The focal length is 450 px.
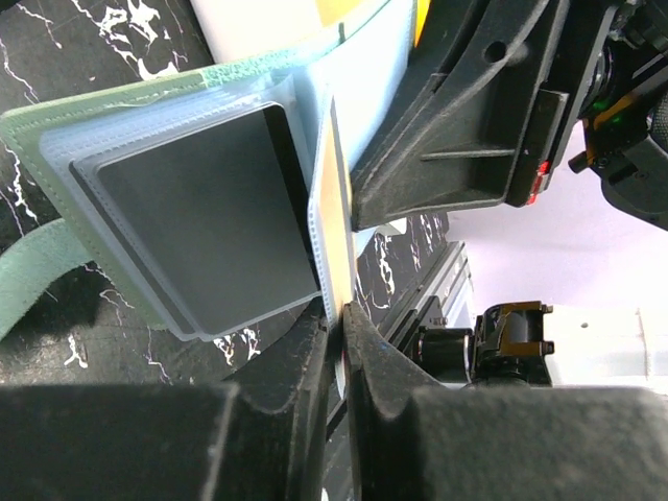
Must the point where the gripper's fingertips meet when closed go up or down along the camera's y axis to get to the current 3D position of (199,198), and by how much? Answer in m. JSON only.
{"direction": "up", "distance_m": 0.035}

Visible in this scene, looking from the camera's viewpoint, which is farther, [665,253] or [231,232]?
[665,253]

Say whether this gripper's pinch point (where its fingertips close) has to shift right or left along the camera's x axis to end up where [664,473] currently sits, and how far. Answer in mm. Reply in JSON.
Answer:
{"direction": "right", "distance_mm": 22}

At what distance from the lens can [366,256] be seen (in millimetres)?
443

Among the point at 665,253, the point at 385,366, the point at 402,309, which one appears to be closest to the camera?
the point at 385,366

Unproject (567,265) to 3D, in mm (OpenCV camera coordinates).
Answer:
(367, 24, 700)

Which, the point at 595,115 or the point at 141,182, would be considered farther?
the point at 595,115

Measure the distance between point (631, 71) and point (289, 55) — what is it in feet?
0.642

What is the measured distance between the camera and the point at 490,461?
0.030 m

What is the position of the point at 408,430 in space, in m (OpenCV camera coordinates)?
(0.007, 0.016, 0.041)

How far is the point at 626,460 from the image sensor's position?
1.17 inches

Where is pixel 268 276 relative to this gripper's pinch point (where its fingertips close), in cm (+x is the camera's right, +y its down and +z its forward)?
(-2.4, -1.0, 1.7)

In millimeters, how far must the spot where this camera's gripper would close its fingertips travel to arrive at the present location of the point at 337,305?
20

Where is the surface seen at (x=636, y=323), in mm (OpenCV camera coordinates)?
(273, 65, 398)

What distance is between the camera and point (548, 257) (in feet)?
2.323

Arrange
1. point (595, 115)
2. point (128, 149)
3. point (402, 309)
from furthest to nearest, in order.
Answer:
point (402, 309), point (595, 115), point (128, 149)

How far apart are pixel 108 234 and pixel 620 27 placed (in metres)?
0.241

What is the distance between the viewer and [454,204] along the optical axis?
19.0 centimetres

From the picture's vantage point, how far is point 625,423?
0.103 ft

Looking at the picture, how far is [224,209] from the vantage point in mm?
146

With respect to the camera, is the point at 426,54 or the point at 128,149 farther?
the point at 426,54

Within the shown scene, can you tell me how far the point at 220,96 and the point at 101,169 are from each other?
0.039 metres

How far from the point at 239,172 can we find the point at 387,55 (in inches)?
2.74

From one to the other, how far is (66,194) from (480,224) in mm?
690

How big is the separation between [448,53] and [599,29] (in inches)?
2.41

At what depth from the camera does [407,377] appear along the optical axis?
8.3 cm

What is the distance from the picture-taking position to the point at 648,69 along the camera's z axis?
22.6cm
